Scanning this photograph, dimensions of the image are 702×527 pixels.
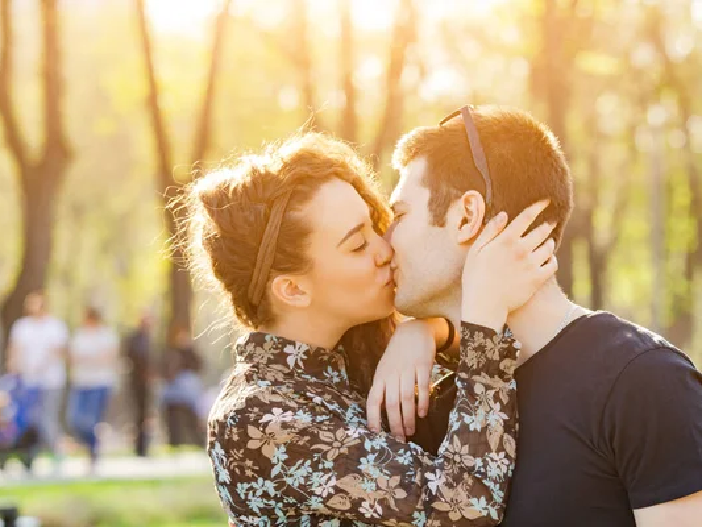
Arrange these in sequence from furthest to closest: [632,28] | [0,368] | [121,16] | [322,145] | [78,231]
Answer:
[78,231], [121,16], [632,28], [0,368], [322,145]

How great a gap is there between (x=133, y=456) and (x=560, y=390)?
61.0 ft

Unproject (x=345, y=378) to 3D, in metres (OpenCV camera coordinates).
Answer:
(-0.01, 0.33, 4.15)

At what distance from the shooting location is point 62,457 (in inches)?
753

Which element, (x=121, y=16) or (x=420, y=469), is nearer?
(x=420, y=469)

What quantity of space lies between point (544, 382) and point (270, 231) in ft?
2.94

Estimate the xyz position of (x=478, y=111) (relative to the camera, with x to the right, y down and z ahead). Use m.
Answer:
(0.34, -0.40, 3.86)

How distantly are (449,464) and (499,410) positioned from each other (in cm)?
18

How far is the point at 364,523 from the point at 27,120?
32454 millimetres

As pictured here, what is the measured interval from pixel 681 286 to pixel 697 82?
8.06m

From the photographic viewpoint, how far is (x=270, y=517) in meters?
3.81

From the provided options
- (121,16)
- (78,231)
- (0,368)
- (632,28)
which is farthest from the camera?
(78,231)

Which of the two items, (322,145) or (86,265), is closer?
(322,145)

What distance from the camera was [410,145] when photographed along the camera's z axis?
157 inches

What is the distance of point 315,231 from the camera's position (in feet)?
13.3

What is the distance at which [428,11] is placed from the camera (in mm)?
24752

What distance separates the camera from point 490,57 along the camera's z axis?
28129 millimetres

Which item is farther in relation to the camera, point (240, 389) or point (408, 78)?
point (408, 78)

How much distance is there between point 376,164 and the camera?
5387mm

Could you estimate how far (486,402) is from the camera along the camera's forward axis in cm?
359

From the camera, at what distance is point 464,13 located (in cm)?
2708

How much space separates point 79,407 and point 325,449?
14493 mm

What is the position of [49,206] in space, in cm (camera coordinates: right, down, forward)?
(-438, -83, 2126)
